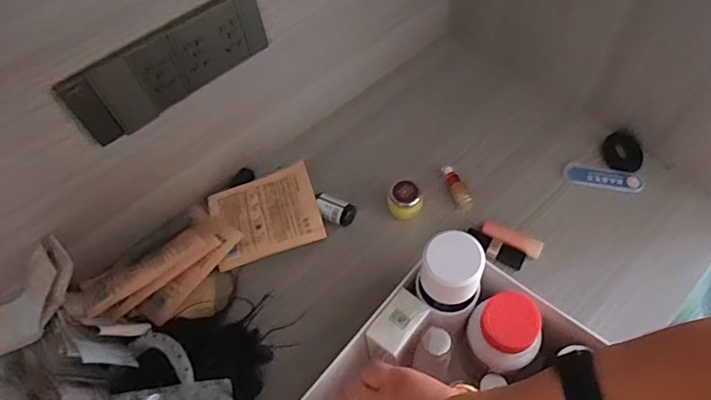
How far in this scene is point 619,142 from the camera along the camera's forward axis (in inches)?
24.73

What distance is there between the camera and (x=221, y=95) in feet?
1.974

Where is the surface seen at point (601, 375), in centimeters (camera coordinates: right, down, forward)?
(15.2, 10.8, 28.9)

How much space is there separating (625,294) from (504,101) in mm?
285

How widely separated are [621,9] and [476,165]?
24.3 centimetres

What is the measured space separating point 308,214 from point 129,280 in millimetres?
198

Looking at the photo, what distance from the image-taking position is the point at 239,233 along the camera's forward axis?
1.913 feet

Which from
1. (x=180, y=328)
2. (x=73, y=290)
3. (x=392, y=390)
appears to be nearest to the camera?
(x=392, y=390)

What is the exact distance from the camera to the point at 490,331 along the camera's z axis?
0.413 meters

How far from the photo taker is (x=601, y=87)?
60.0 cm

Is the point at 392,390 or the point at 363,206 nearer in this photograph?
the point at 392,390

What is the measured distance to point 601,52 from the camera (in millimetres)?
566

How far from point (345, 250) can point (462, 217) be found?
0.152 m

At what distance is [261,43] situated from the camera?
1.748 ft

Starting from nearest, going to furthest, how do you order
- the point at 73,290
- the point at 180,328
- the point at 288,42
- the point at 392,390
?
the point at 392,390, the point at 180,328, the point at 73,290, the point at 288,42

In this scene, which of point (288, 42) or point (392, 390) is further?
point (288, 42)

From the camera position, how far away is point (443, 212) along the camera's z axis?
0.610 meters

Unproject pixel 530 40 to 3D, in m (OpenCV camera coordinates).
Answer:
(0.222, -0.202, 0.602)

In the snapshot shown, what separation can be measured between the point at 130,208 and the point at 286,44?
10.31 inches

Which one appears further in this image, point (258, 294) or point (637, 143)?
point (637, 143)

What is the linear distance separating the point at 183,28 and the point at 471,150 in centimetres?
36.7

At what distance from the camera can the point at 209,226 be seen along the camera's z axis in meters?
0.587

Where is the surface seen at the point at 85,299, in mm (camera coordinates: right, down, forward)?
(-281, 104, 549)
